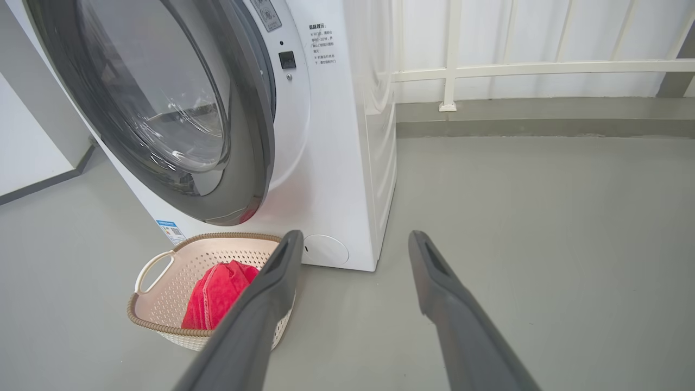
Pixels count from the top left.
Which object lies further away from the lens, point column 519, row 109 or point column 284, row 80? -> Point column 519, row 109.
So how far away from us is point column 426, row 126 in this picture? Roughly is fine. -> 108 cm.
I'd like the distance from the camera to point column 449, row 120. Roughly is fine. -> 105 cm.
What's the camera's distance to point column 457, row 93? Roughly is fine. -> 118 cm.
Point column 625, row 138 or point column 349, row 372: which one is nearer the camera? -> Point column 349, row 372.
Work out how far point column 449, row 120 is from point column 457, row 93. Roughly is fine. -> 23 cm.
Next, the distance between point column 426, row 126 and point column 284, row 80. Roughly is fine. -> 82 cm.
